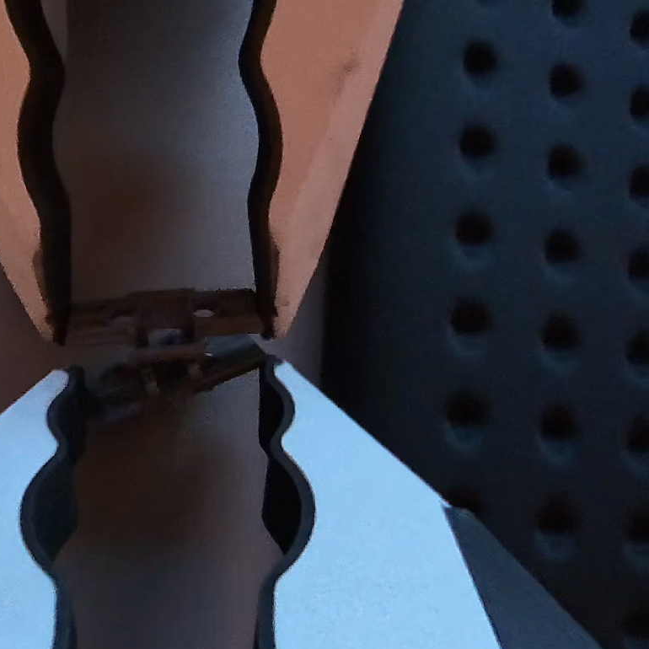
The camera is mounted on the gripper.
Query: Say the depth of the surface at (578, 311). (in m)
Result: 0.180 m
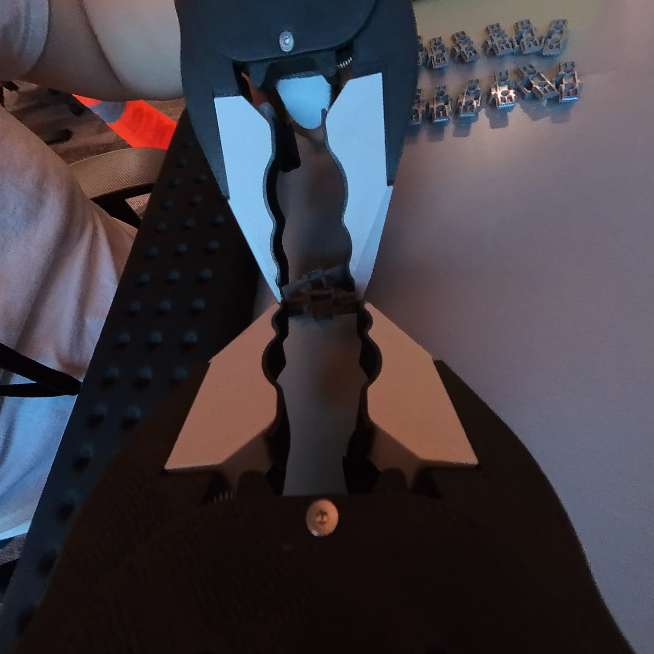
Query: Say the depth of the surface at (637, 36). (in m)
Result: 0.194 m
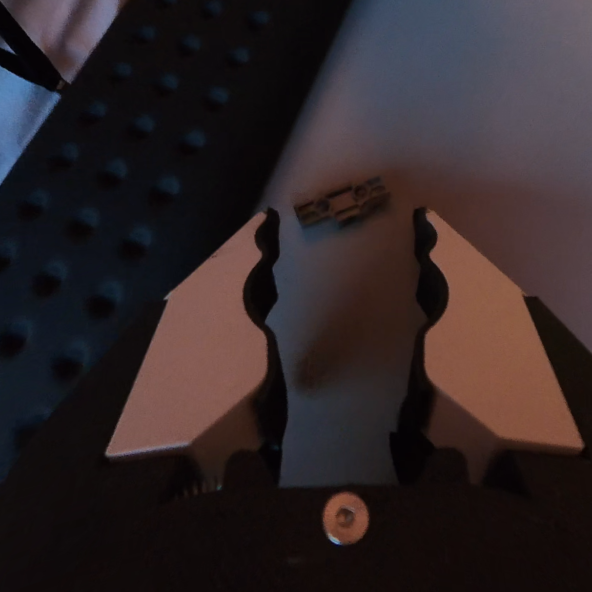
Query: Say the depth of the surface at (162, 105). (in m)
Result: 0.161 m
